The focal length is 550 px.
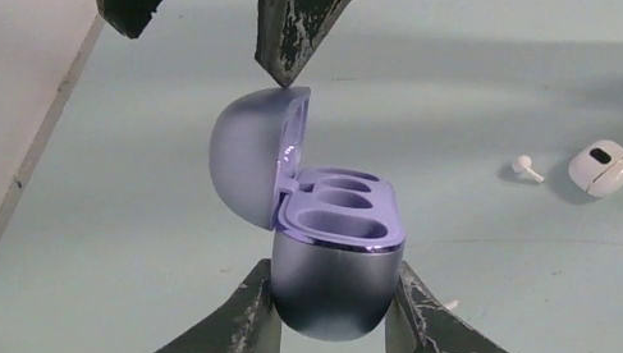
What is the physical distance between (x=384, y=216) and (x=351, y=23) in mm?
555

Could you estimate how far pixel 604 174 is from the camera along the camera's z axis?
18.01 inches

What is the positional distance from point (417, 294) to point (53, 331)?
46.2 cm

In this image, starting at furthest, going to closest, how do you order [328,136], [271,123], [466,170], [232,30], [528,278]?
[232,30]
[328,136]
[466,170]
[528,278]
[271,123]

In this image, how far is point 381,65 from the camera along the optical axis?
0.598m

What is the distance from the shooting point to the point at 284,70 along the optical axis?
13.0 centimetres

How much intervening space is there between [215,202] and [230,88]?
0.146 meters

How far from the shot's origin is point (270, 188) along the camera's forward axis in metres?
0.118

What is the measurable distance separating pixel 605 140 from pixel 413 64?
20.8 centimetres

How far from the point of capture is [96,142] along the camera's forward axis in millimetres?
605

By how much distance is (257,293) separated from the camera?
0.367 ft

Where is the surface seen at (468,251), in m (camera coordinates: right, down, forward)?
(0.134, 0.064, 0.460)

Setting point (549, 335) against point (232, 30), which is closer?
point (549, 335)

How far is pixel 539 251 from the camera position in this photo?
1.473 ft

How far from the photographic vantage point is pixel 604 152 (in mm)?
467

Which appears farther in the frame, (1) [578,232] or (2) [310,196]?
(1) [578,232]

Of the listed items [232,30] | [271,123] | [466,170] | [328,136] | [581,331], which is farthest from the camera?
[232,30]

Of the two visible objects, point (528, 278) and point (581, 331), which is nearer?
point (581, 331)

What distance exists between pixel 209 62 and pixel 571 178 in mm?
408

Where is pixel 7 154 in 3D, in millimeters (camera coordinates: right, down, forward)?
(-320, -23, 600)

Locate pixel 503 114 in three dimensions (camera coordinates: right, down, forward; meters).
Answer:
(0.189, -0.061, 0.535)

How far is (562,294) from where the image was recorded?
0.425 meters

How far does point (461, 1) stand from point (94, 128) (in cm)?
43.6
